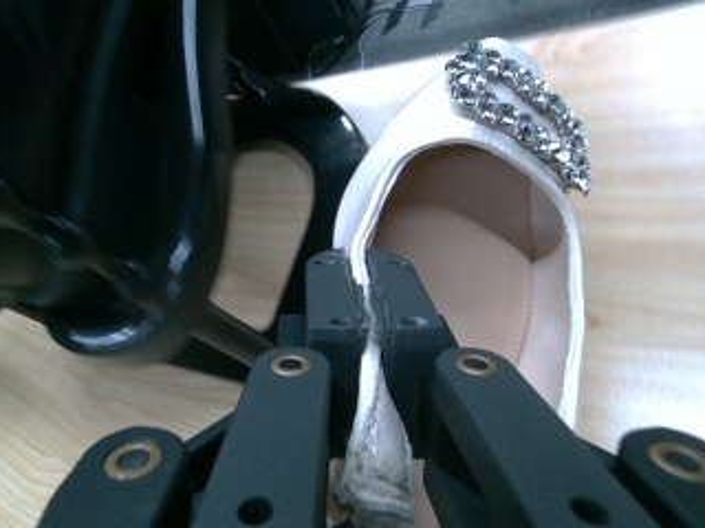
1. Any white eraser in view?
no
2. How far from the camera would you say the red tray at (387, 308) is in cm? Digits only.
not in this picture
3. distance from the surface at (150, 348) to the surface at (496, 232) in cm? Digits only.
13.9
